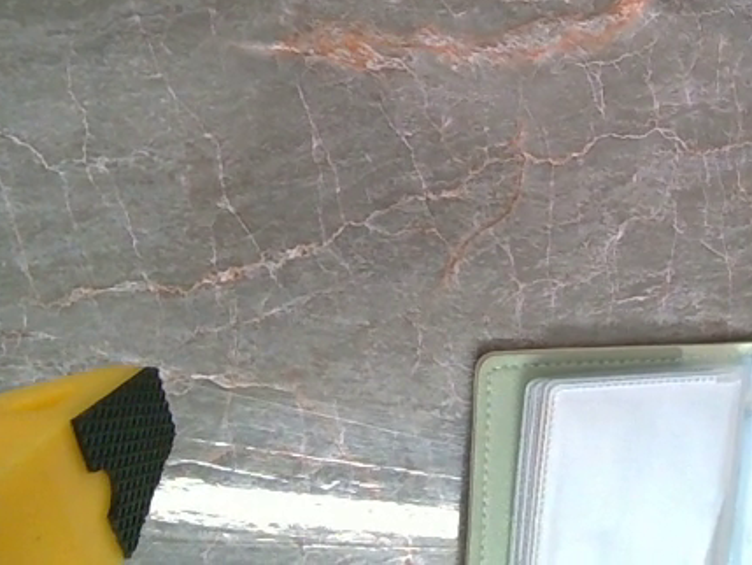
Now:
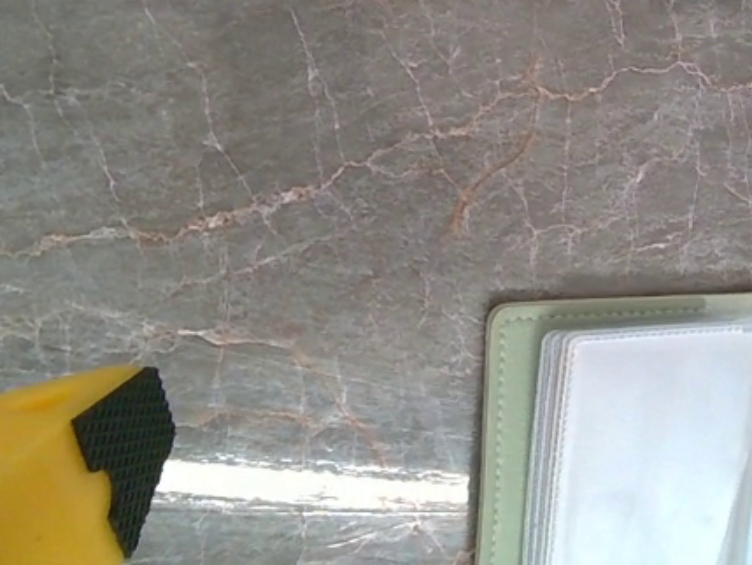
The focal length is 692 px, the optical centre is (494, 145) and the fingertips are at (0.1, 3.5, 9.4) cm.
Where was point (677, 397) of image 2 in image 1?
[654, 443]
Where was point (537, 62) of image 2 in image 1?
[522, 130]
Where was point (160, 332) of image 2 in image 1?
[175, 376]
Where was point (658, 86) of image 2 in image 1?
[636, 151]
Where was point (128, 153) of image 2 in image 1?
[150, 215]
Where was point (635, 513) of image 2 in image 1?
[614, 553]
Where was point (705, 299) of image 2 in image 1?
[682, 349]
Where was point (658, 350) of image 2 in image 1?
[635, 398]
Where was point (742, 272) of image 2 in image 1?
[719, 324]
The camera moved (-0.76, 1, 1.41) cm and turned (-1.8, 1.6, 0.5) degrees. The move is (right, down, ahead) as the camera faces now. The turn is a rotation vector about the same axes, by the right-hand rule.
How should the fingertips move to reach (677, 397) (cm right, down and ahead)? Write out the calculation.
Match in image 1: (654, 443)
Lens distortion: small
Corrected for the turn = (654, 443) rotated by (1.8, -1.6, -0.5) degrees = (634, 415)
Parallax in x = 634 - 677 = -43 px
Pixels from centre = 634 - 494 = 140 px
Depth = (focal length * move right - pixels from centre * move ahead) / parallax = (692 * (-0.76) - 140 * 1.41) / (-43) = (-525.92 - 197.4) / (-43) = -723.32 / (-43) = 16.8 cm
Right of the camera = (x - centre x) * depth / focal length = (677 - 494) * 16.8 / 692 = 4.4 cm
Down from the camera = (y - centre y) * depth / focal length = (397 - 145) * 16.8 / 692 = 6.1 cm
From the fingertips = (right, down, depth) - fingertips = (4.4, 6.1, 16.8) - (0.1, 3.5, 9.4) = (4.3, 2.6, 7.4) cm
Is that point where the fingertips would close? no
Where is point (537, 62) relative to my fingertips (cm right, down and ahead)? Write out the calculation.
Match in image 1: (522, 130)
Lens distortion: small
Corrected for the turn = (522, 130) rotated by (1.8, -1.6, -0.5) degrees = (502, 108)
Parallax in y = 108 - 62 = 46 px
Pixels from centre = 108 - 145 = -37 px
Depth = (focal length * move down - pixels from centre * move ahead) / parallax = (692 * 1 - (-37) * 1.41) / 46 = (692 - (-52.17)) / 46 = 744.17 / 46 = 16.2 cm
Right of the camera = (x - centre x) * depth / focal length = (537 - 494) * 16.2 / 692 = 1.0 cm
Down from the camera = (y - centre y) * depth / focal length = (62 - 145) * 16.2 / 692 = -1.9 cm
From the fingertips = (right, down, depth) - fingertips = (1.0, -1.9, 16.2) - (0.1, 3.5, 9.4) = (0.9, -5.4, 6.8) cm
Is that point where the fingertips would close? no
